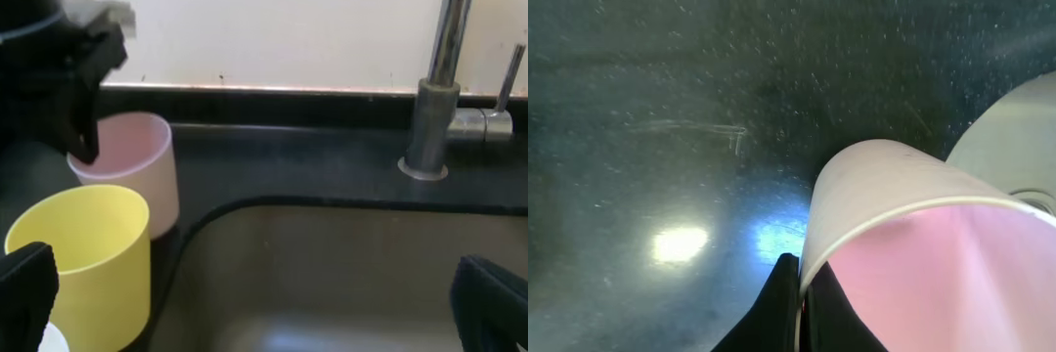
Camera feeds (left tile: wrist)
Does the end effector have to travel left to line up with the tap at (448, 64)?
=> no
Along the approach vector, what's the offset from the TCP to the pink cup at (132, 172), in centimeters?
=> 16.1 cm ahead.
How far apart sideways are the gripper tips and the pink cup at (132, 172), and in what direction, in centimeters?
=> Close to 9.0 cm to the left.
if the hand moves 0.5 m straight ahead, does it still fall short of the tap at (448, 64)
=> no
